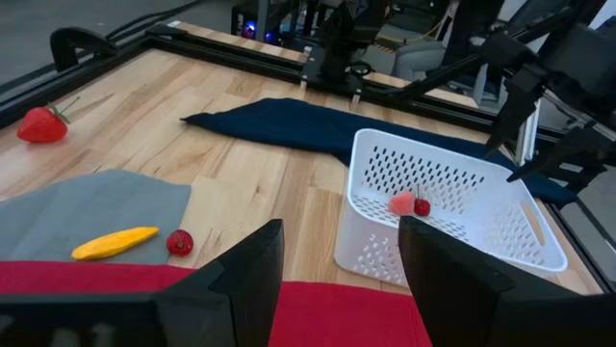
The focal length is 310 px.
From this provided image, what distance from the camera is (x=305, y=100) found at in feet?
1.873

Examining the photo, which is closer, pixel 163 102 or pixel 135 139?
pixel 135 139

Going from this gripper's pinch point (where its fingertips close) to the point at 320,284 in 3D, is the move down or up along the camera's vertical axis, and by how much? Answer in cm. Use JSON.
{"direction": "down", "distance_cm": 7.7}

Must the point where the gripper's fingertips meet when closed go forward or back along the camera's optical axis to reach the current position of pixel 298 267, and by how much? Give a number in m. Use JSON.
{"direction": "forward", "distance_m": 0.188}

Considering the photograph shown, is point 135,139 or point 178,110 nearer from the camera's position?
point 135,139

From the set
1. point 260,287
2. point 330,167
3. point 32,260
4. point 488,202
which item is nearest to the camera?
point 260,287

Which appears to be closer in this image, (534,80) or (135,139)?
(534,80)

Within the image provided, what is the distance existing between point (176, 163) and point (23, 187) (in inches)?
5.57

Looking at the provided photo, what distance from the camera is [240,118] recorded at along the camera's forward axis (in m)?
0.463

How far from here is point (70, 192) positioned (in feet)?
0.956

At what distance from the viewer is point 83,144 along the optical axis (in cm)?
36.4

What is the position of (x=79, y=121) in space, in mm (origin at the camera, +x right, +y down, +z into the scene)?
(-295, -70, 393)

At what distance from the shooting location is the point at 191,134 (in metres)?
0.422

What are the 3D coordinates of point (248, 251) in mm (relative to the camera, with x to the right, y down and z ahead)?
(-16, 19, 78)

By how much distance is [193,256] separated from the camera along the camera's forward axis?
0.928 ft

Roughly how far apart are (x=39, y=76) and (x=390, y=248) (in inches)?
99.55

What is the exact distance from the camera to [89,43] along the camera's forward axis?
50.1 cm

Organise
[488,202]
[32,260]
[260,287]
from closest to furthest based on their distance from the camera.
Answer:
[260,287]
[32,260]
[488,202]

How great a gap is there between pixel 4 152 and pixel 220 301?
0.415m

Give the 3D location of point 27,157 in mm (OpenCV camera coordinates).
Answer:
(-303, -20, 329)

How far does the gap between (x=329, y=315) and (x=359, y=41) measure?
473 millimetres

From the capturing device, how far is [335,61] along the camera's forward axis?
0.595 m

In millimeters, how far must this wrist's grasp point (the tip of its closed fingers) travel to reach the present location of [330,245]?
223

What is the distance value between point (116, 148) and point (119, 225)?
0.424ft

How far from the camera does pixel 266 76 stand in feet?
2.019

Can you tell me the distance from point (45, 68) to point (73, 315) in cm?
271.8

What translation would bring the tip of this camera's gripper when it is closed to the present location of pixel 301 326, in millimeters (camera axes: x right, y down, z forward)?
(-18, 100, 139)
